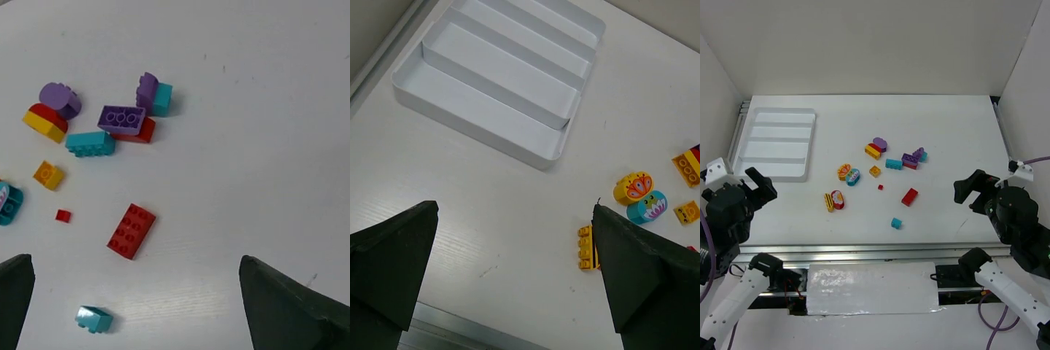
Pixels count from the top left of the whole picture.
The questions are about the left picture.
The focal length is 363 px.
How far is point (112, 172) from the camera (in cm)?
50.4
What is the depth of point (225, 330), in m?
0.392
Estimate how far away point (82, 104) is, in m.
0.561
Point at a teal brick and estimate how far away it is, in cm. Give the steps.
Pixel: (93, 319)
Edge pixels: (77, 313), (109, 327)
Apparent size = sqrt((109 - 77)^2 + (327 - 313)^2) = 35 px
True size ≈ 4.2 cm
Depth = focal length * true size / apparent size = 363 * 4.2 / 35 = 43.6 cm
